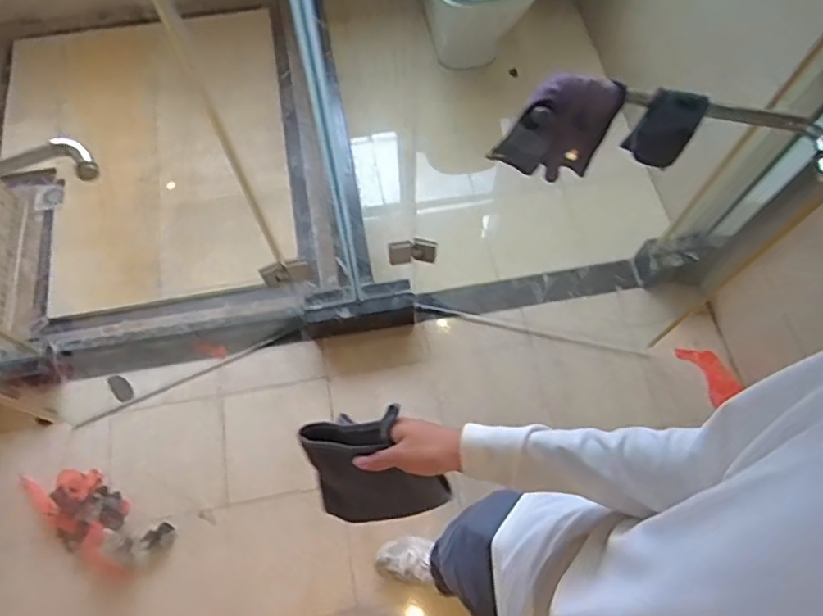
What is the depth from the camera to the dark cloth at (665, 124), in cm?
91.0
